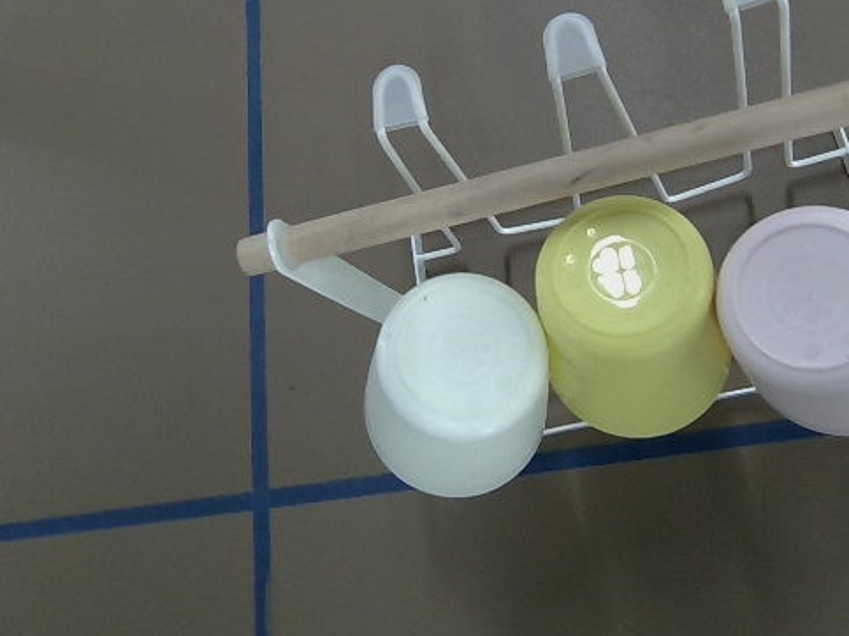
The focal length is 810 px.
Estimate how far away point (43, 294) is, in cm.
51.1
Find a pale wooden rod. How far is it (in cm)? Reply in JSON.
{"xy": [633, 160], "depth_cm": 25.2}
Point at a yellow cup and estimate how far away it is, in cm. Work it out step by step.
Location: (631, 336)
Edges: (545, 333), (714, 301)
Apparent size = √((714 − 545)² + (333 − 301)²) = 172 px
Actual size ≈ 5.4 cm
Depth = focal length × actual size ÷ apparent size = 810 × 5.4 ÷ 172 = 25.4 cm
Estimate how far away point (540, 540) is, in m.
0.39
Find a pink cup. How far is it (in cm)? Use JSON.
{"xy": [835, 317], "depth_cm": 23.4}
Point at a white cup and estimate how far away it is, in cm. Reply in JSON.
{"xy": [454, 389], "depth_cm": 26.0}
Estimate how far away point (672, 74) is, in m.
0.44
